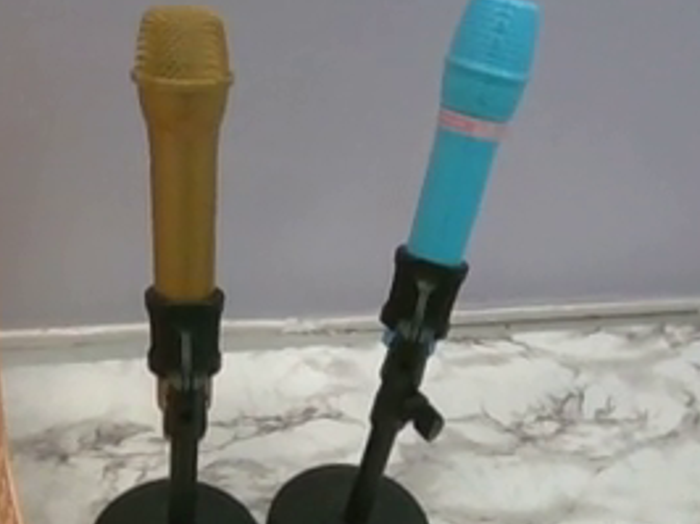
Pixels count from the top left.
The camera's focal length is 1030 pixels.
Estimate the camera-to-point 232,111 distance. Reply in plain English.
The camera is 28.2 in from point 232,111.

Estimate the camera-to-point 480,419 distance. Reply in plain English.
The camera is 31.4 in from point 480,419.

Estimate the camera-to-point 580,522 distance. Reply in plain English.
The camera is 28.9 in from point 580,522.

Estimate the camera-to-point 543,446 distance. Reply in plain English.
The camera is 31.0 in from point 543,446.

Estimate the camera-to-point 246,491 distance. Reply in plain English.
The camera is 27.4 in from point 246,491.

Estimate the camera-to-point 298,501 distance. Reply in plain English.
The camera is 26.6 in from point 298,501.

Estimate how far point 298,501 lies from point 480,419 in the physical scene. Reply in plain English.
Just about 7.3 in.

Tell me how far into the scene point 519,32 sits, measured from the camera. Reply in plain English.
It's roughly 21.7 in from the lens.

